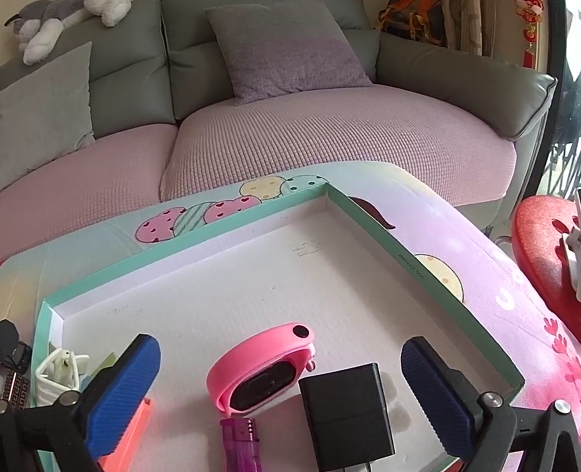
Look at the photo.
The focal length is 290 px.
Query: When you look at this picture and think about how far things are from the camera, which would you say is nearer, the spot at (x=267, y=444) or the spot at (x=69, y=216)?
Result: The spot at (x=267, y=444).
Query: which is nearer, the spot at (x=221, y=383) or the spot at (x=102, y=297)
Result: The spot at (x=221, y=383).
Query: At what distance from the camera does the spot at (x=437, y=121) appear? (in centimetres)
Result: 53.3 cm.
